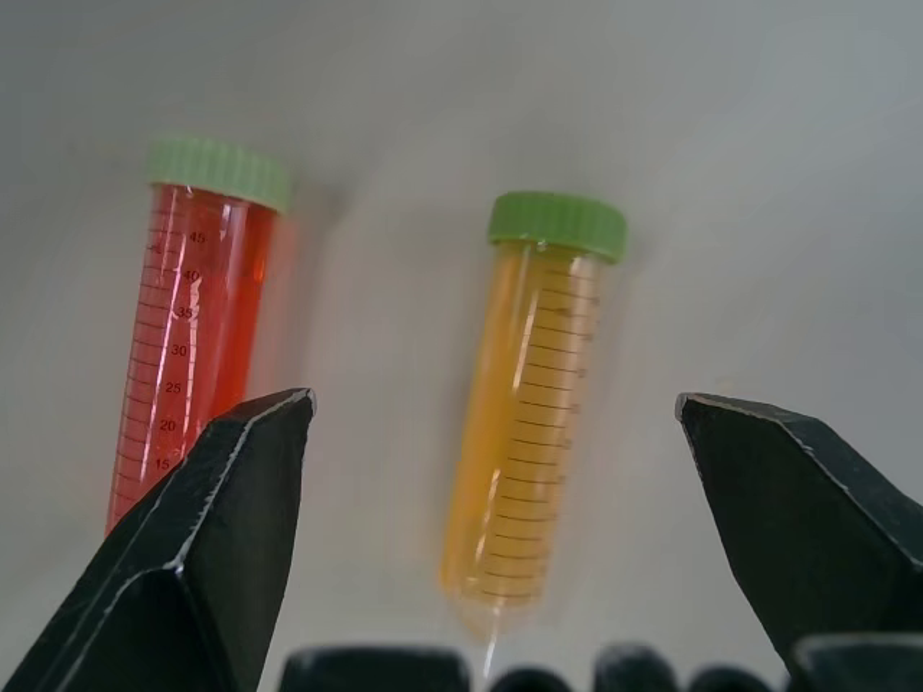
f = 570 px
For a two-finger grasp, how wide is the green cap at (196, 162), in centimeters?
1.3 centimeters

